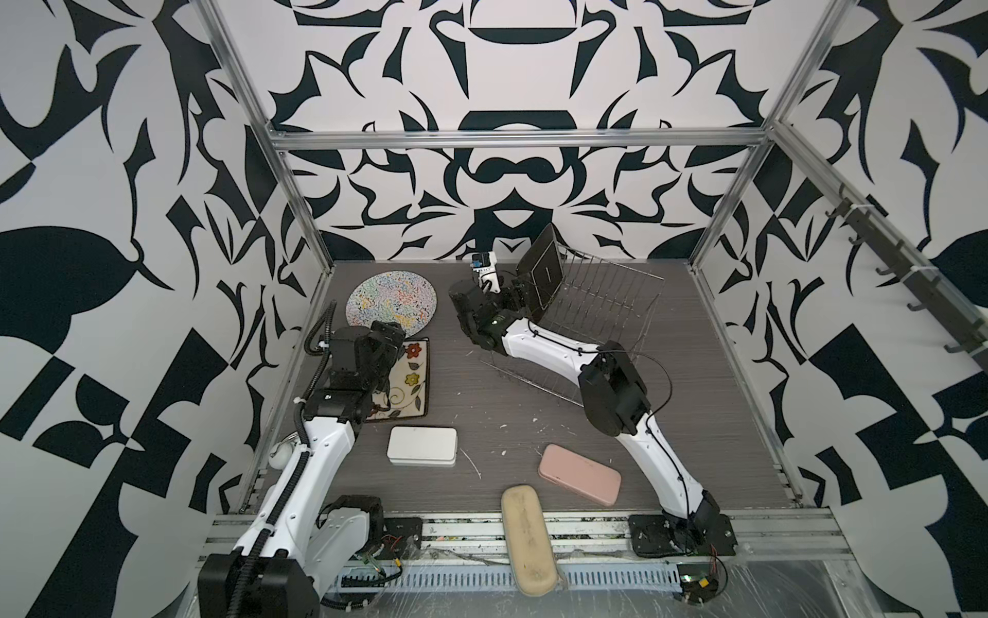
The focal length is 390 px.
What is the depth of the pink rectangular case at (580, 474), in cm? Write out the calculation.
True span ~ 17.0 cm
Opposite edges: (540, 458), (620, 489)
Span in the image = sqrt((620 - 540)**2 + (489 - 458)**2) = 86 px
Distance = focal length * true span / span in the image = 390 * 17.0 / 86 = 77.1 cm
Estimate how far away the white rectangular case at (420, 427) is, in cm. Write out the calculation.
True span ~ 14.5 cm
Opposite edges: (387, 429), (454, 425)
Span in the image = sqrt((454 - 387)**2 + (429 - 425)**2) = 67 px
Distance = focal length * true span / span in the image = 390 * 14.5 / 67 = 84.4 cm
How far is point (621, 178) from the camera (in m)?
1.074
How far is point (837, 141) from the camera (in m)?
0.771
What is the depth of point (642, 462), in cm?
64.5
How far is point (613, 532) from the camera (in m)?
0.769
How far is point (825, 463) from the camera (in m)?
0.798
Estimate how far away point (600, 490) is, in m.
0.790
